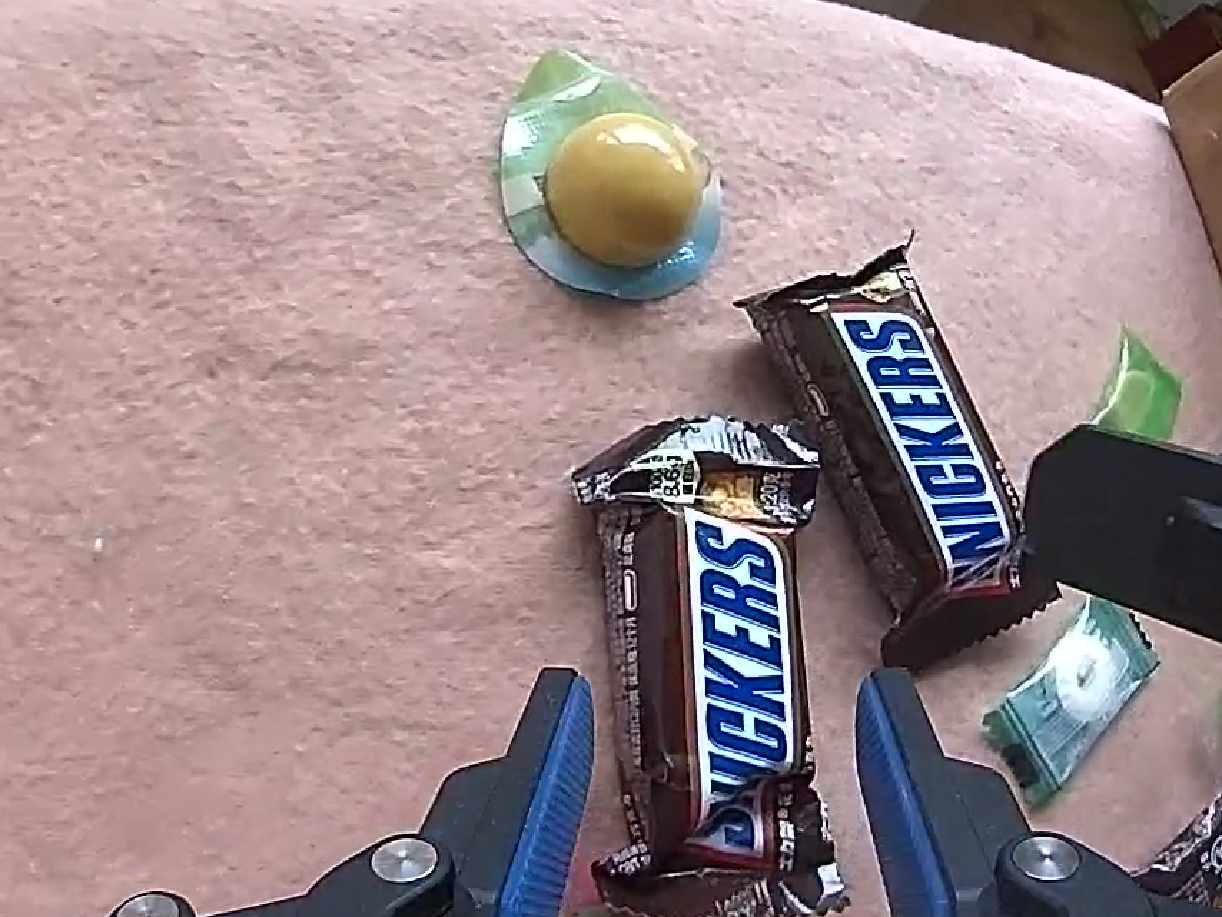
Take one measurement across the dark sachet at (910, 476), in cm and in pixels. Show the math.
True size ≈ 7.4 cm
Opposite edges: (829, 274), (977, 641)
Apparent size = √((977 − 829)² + (641 − 274)²) = 396 px
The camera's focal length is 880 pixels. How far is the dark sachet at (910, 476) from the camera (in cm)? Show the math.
Distance = focal length × true size / apparent size = 880 × 7.4 / 396 = 16.4 cm
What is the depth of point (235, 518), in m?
0.123
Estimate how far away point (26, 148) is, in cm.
11.8
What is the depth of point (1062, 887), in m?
0.072
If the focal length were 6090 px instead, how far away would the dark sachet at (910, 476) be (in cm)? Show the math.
Distance = focal length × true size / apparent size = 6090 × 7.4 / 396 = 113.8 cm
